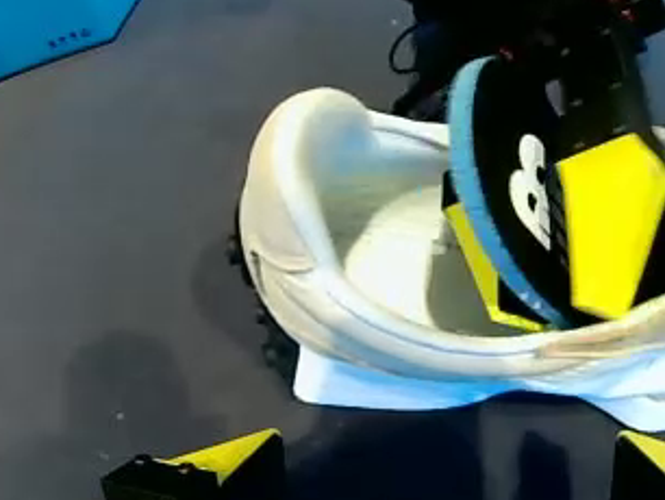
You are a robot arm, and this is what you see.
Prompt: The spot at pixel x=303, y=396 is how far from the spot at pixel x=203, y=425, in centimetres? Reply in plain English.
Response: Roughly 5.1 cm in a straight line.

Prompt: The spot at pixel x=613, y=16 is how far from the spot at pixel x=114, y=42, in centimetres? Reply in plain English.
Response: Roughly 38.3 cm in a straight line.

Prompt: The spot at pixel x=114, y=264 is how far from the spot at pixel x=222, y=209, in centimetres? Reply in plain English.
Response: Roughly 7.1 cm in a straight line.

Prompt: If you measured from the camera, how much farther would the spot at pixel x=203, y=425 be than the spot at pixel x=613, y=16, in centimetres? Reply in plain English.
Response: 8.9 cm farther.

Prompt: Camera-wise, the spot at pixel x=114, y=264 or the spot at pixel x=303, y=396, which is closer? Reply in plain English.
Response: The spot at pixel x=303, y=396 is closer.

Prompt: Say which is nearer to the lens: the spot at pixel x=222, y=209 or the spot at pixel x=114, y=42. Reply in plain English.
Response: The spot at pixel x=222, y=209.

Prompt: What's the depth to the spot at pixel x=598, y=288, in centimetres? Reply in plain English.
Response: 9.1 cm, roughly.

